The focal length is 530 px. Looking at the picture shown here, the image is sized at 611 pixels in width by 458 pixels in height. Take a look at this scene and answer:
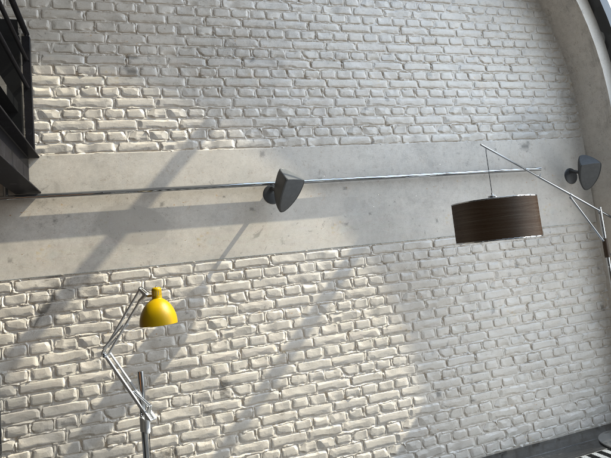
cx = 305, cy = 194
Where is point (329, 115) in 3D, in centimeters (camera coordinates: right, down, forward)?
(19, -62, 411)

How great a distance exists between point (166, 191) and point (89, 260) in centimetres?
66

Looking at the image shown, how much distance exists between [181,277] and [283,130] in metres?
1.29

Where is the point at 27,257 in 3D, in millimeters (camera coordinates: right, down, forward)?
(-1739, 395, 3299)

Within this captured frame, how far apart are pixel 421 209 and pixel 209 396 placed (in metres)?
2.12

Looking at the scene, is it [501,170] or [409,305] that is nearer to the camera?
[409,305]

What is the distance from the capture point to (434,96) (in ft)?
14.5

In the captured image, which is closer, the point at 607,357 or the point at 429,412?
the point at 429,412

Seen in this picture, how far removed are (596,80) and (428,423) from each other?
3283 millimetres

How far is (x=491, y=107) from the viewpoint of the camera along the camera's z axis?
4.60 meters

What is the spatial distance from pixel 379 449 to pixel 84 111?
317 centimetres

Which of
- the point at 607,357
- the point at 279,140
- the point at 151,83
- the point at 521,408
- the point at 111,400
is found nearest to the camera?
the point at 111,400

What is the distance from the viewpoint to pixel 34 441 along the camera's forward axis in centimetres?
317

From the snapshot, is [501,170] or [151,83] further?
[501,170]

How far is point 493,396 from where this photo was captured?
4205 mm

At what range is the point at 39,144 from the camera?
11.2 feet

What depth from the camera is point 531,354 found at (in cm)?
437

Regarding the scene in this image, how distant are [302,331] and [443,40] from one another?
2704mm

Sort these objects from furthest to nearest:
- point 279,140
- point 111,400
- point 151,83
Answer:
1. point 279,140
2. point 151,83
3. point 111,400

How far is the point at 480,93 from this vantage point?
4576 millimetres

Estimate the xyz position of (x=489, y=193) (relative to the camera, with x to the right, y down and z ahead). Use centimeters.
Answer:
(156, -1, 447)

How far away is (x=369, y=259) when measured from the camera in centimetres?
403

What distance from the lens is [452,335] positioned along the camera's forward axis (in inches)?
164
